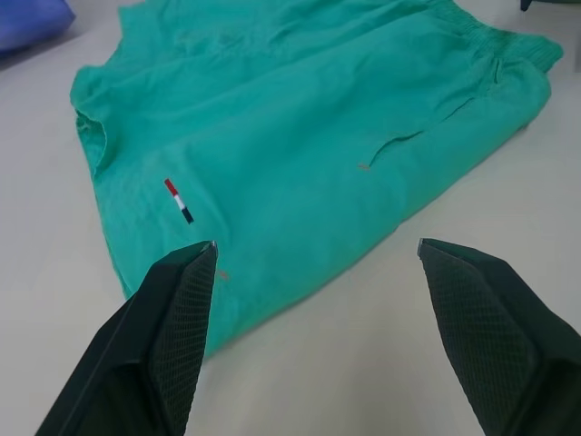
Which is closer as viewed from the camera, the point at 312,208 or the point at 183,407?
the point at 183,407

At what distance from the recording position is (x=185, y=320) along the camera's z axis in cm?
7.4

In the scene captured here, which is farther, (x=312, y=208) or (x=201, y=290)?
(x=312, y=208)

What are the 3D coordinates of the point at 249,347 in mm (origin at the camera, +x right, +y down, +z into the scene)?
(-19, 58, 162)

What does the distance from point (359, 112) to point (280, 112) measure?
55mm

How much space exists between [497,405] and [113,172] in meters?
0.252

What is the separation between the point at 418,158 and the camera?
20.3 centimetres

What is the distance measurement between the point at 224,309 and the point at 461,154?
0.159m

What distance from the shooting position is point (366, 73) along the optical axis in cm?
25.1

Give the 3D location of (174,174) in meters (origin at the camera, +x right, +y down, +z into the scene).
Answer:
(-0.069, -0.027, 0.212)

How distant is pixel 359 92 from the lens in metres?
0.246

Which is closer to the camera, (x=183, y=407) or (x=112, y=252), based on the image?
(x=183, y=407)

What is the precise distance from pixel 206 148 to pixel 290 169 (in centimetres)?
5.3

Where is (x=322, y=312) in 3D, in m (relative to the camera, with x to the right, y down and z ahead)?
(0.015, 0.043, 0.168)

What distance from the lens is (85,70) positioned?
0.296 meters

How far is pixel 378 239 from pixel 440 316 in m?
0.094

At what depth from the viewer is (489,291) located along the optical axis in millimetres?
69

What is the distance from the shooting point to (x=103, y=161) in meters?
0.253

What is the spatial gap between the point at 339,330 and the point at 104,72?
0.947ft

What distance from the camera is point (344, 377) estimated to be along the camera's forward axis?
5.63 inches

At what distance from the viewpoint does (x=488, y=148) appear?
21.6 cm

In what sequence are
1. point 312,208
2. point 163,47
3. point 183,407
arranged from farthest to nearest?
point 163,47, point 312,208, point 183,407

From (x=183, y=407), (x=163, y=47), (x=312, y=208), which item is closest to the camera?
(x=183, y=407)
